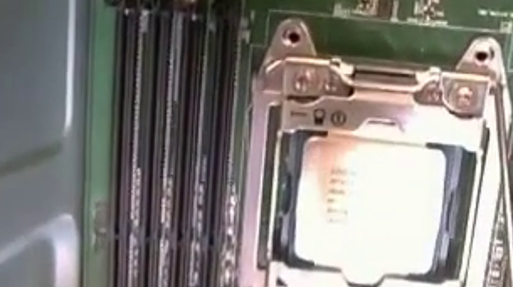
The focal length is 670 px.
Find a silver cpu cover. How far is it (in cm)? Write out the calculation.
Location: (372, 205)
Edge pixels: (246, 181), (499, 207)
Span in the image = √((499 − 246)² + (207 − 181)²) = 254 px
True span ≈ 7.6 cm
Distance = focal length × true span / span in the image = 670 × 7.6 / 254 = 20.0 cm
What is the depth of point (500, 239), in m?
0.20
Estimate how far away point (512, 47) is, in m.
0.19
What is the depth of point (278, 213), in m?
0.20
